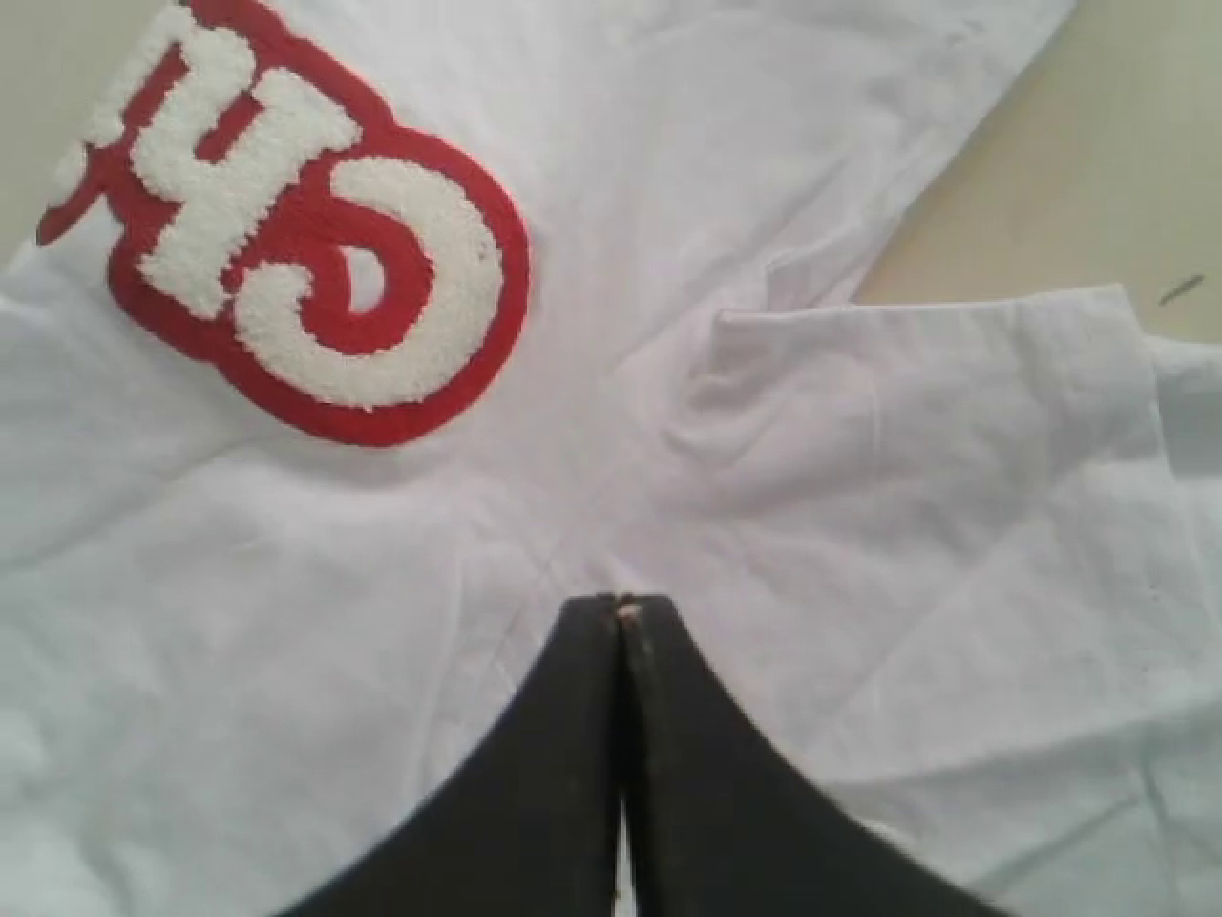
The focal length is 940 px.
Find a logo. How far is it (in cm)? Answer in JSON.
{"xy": [306, 247], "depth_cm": 28.4}
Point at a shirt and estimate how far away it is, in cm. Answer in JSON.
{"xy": [915, 497], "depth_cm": 25.4}
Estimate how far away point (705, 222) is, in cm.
27.0
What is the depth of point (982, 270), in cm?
26.0
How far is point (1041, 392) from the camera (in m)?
0.253
